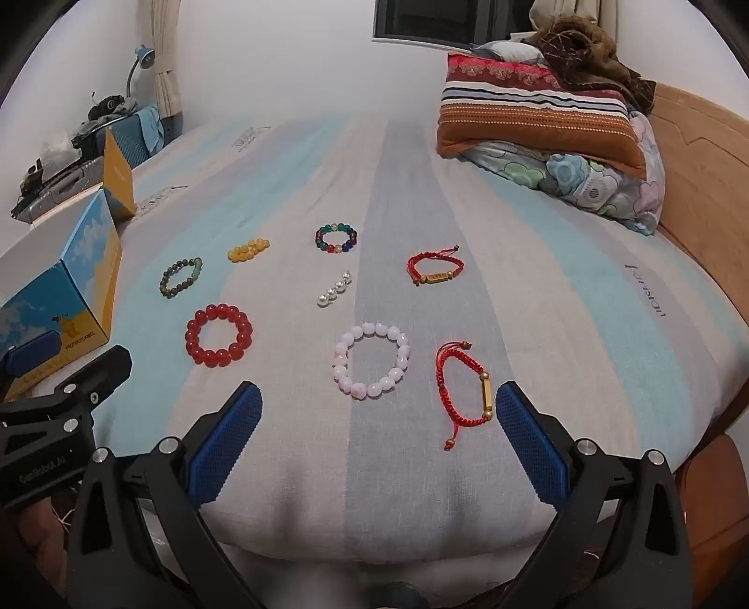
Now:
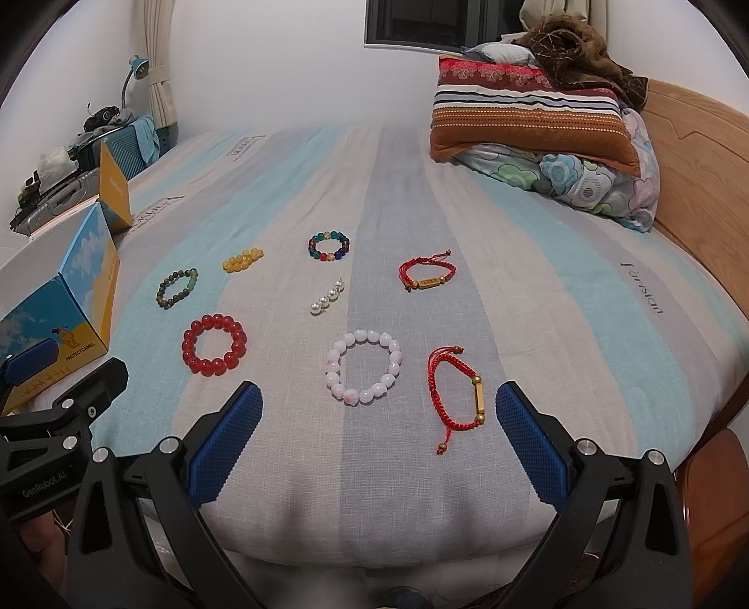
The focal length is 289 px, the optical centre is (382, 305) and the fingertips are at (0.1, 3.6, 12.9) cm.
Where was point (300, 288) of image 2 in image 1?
[307, 279]
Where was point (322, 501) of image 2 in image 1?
[326, 496]
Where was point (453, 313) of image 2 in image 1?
[461, 307]
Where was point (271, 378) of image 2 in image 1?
[275, 369]
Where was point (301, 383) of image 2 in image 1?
[302, 373]
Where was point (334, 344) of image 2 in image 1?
[342, 336]
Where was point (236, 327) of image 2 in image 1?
[241, 317]
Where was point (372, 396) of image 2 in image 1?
[381, 390]
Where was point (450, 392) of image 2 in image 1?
[458, 387]
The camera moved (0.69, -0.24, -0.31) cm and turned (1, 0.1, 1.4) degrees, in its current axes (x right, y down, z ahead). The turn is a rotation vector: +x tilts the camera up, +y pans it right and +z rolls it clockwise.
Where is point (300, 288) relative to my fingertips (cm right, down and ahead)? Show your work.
Same point in image 1: (307, 279)
Lens distortion: small
Without the rotation = (307, 279) rotated by (-1, -0.1, -1.4) degrees = (306, 286)
Disparity in x = 306 − 300 = 6 px, too small to triangulate
Depth ≈ 31.5 cm
Right of the camera ≈ -9.1 cm
Down from the camera ≈ -2.0 cm
Offset = (right, down, depth) − fingertips = (-9.1, -2.0, 31.5) − (0.1, 3.6, 12.9) = (-9.2, -5.6, 18.6) cm
Would the fingertips close on that exact spot? no
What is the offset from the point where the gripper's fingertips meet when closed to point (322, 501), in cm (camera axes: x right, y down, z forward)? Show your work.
Same point in image 1: (326, 496)
Lens distortion: too large to triangulate
Depth ≈ 16.0 cm
Right of the camera ≈ -4.1 cm
Down from the camera ≈ 13.3 cm
Offset = (right, down, depth) − fingertips = (-4.1, 13.3, 16.0) − (0.1, 3.6, 12.9) = (-4.2, 9.7, 3.1) cm
Would the fingertips close on that exact spot? no
